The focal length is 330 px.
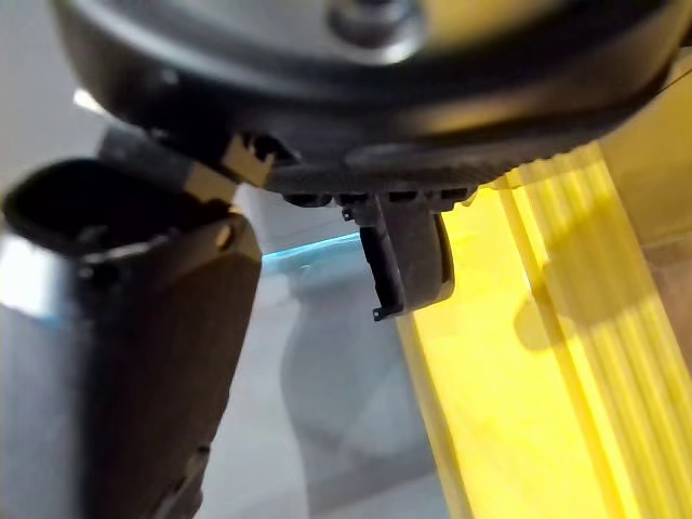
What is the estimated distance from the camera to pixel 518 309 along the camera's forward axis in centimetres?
15.6

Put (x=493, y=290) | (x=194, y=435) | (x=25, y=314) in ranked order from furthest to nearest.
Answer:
(x=493, y=290)
(x=194, y=435)
(x=25, y=314)

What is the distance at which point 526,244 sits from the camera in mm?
136

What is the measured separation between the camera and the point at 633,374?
10.5 centimetres

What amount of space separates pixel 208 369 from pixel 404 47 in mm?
66

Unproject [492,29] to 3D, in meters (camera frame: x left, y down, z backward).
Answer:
(-0.018, -0.031, -0.042)

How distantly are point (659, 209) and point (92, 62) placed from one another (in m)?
0.160

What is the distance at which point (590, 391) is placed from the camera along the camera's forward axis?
119 millimetres

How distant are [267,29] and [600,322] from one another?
12.9 centimetres

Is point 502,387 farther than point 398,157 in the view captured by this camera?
Yes

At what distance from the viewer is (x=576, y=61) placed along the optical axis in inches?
1.75

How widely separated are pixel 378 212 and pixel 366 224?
1.1cm

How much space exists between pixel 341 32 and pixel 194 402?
2.69 inches

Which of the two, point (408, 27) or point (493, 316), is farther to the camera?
point (493, 316)

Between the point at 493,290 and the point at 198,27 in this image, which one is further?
the point at 493,290

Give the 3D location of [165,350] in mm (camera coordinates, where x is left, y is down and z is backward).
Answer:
(30, 13, -52)

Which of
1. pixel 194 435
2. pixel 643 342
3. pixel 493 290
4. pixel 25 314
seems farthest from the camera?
pixel 493 290

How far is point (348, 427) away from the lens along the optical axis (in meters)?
0.724

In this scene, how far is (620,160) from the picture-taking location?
0.114m

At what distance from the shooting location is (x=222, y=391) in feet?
0.242

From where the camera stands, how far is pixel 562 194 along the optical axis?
0.116m

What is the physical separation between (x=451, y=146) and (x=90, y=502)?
8.0 centimetres

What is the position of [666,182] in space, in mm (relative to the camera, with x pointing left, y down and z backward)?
(-111, -31, -112)
